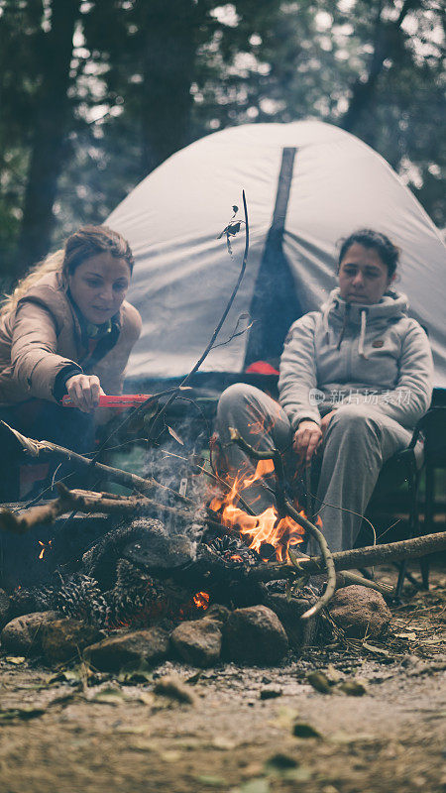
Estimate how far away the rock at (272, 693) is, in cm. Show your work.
Edge pixels: (259, 695), (282, 691)
True span ≈ 6.3 cm
Span in pixels = √((282 - 259)² + (695 - 691)²) = 23 px
Focal length ≈ 650 px
Depth = focal length × true span / span in pixels = 650 × 6.3 / 23 = 178.0 cm
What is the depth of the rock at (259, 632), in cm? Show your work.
Edge pixels: (221, 639), (288, 639)
True span ≈ 20.7 cm
Span in pixels = 288 - 221 = 67 px
Depth = focal length × true span / span in pixels = 650 × 20.7 / 67 = 200.8 cm
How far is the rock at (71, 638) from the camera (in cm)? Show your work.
Edge pixels: (40, 636), (102, 636)
True span ≈ 19.4 cm
Span in pixels = 102 - 40 = 62 px
Depth = focal length × true span / span in pixels = 650 × 19.4 / 62 = 203.4 cm
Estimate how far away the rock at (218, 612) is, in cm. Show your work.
Edge pixels: (206, 610), (228, 616)
True span ≈ 7.6 cm
Span in pixels = √((228 - 206)² + (616 - 610)²) = 23 px
Depth = focal length × true span / span in pixels = 650 × 7.6 / 23 = 214.8 cm
